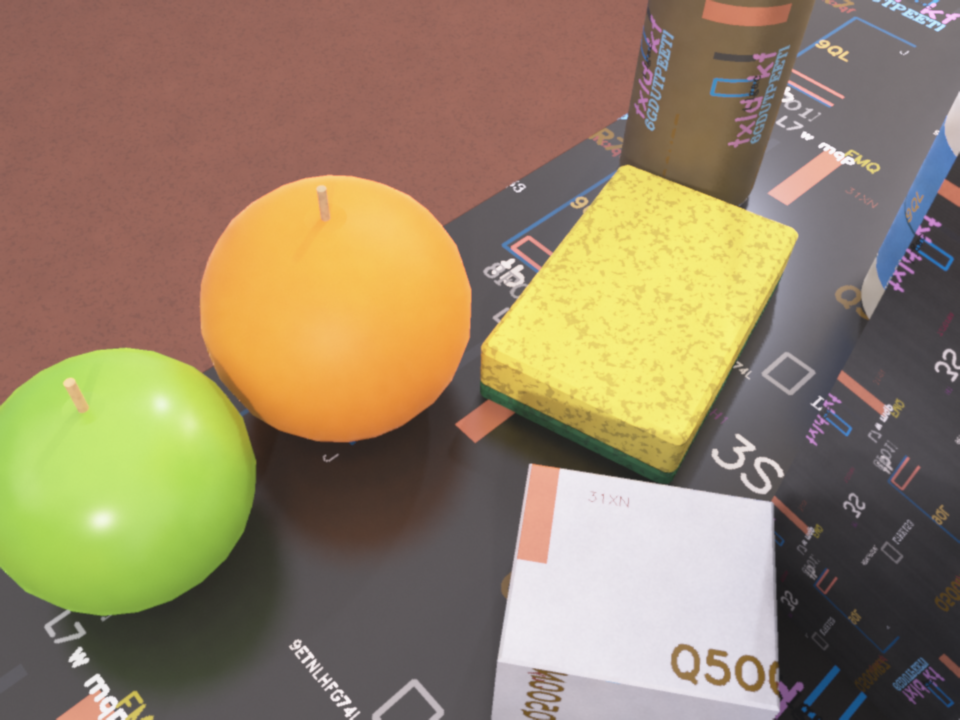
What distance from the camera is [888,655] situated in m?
0.23

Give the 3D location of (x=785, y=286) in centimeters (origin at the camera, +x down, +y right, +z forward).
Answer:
(-2.7, 11.0, 33.4)

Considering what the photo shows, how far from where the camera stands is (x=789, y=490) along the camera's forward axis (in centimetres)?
22.7

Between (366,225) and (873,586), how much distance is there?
154 mm

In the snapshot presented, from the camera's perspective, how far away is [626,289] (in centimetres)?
29.7

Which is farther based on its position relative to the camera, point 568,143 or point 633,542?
point 568,143

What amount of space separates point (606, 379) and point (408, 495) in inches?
2.69

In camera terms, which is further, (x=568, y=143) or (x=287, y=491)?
(x=568, y=143)

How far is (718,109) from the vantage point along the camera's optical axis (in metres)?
0.31

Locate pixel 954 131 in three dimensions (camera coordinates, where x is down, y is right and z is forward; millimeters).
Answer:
(-67, 138, 269)

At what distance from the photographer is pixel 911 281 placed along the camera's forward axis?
0.17 m

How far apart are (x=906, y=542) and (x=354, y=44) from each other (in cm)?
156.2

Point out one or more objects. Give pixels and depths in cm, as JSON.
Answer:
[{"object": "sponge", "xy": [637, 321], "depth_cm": 28.9}]

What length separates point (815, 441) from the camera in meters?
0.21

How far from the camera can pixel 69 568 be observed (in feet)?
0.69

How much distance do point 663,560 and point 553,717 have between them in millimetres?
48

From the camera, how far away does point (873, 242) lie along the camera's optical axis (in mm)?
349

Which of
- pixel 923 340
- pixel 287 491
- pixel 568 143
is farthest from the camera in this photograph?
pixel 568 143
